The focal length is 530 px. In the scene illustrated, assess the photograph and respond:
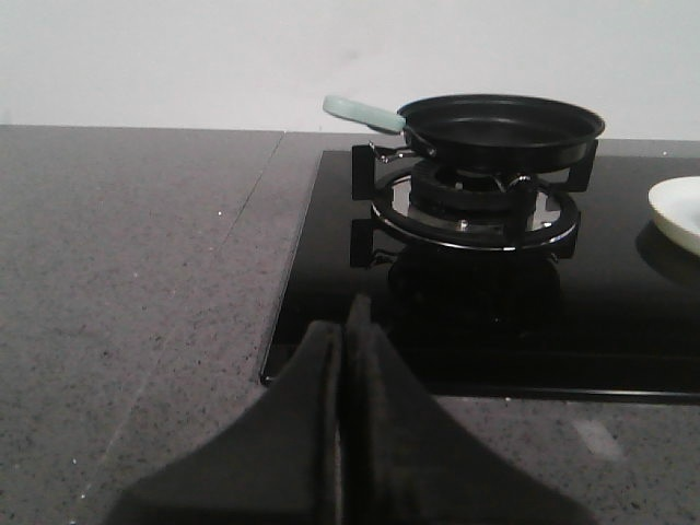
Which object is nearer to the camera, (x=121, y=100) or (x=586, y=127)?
(x=586, y=127)

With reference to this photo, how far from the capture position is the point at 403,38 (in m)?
0.682

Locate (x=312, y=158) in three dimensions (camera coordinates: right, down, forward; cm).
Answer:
(-4.5, -9.4, 63.0)

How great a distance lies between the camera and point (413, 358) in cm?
29.5

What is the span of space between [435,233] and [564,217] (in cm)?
11.9

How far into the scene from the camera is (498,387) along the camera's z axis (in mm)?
276

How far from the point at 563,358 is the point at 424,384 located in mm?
82

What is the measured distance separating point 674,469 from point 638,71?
601mm

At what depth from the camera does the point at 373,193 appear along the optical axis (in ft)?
1.529

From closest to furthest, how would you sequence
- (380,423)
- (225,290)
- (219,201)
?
(380,423), (225,290), (219,201)

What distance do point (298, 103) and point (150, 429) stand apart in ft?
1.783

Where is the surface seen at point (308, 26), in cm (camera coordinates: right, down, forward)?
(-5.3, -26.5, 67.7)

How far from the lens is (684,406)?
269 mm

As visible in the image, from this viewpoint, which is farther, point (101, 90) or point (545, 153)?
point (101, 90)

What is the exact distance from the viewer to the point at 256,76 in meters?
0.706

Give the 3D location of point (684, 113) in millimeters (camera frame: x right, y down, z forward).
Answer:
(443, -166, 719)

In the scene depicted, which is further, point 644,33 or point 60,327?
point 644,33

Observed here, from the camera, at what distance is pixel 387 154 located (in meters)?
0.449

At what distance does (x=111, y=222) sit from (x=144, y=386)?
22.5 cm

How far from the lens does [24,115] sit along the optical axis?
73.3 centimetres

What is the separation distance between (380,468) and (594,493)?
20.1cm

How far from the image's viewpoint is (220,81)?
710mm

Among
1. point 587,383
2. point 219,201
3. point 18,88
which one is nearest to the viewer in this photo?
point 587,383
